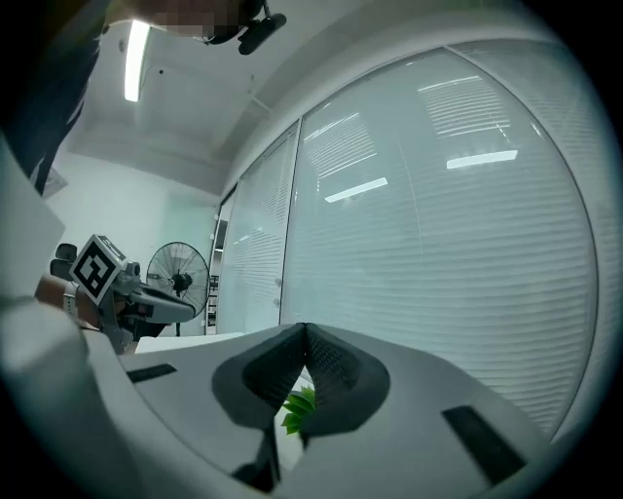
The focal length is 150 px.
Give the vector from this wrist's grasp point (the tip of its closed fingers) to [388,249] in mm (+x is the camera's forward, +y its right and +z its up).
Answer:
(265, 218, 47)

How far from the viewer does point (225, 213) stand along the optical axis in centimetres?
216.8

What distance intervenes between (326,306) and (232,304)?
2.937 ft

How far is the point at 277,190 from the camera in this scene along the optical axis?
866 mm

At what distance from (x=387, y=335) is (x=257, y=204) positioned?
109.0 centimetres

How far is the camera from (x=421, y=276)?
0.30 metres

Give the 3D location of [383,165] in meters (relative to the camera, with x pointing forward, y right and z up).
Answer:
(0.422, 0.238, 0.274)

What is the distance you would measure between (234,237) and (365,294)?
1.24m

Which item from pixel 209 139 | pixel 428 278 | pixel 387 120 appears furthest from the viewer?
pixel 209 139

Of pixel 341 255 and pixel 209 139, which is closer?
pixel 341 255

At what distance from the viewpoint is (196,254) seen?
1.17 m

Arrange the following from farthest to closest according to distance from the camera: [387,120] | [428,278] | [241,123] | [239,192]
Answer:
[241,123]
[239,192]
[387,120]
[428,278]

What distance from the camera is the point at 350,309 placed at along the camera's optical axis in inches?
16.21

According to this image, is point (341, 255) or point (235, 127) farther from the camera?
point (235, 127)

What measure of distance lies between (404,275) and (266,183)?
3.448 ft

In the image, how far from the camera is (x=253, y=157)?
1.38m

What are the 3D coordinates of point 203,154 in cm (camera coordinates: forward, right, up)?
(197.7, -188.3, 163.8)

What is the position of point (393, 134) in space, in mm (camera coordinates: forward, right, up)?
(405, 292, 400)

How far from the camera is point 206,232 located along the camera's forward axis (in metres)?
1.97

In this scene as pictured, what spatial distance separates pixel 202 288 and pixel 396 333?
1.67m

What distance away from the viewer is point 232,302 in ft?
3.37

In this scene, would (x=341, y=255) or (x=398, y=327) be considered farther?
(x=341, y=255)

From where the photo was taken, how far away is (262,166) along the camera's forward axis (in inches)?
46.98

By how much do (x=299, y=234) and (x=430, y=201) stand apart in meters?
0.49

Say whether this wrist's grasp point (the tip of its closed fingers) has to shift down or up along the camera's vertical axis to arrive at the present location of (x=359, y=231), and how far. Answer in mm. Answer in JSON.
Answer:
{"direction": "up", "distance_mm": 104}

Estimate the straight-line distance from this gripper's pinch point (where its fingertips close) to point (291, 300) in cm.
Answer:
51.8

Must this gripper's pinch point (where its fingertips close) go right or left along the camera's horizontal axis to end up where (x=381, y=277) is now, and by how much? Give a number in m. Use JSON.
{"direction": "right", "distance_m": 0.196}
